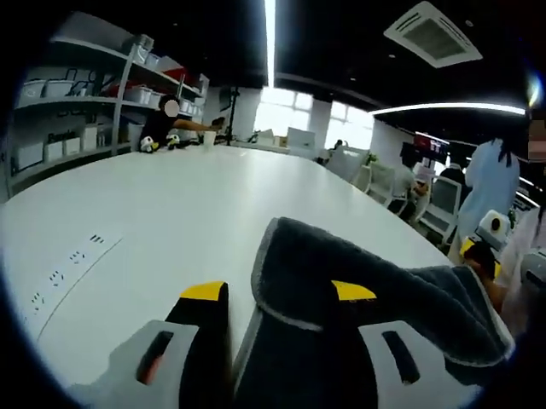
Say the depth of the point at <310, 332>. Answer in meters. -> 0.104m
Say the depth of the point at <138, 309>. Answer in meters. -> 0.090m
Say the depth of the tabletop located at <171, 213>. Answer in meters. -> 0.244m
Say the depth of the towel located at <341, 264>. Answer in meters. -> 0.128m
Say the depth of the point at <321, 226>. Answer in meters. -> 0.299m
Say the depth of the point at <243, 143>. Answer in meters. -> 2.869m
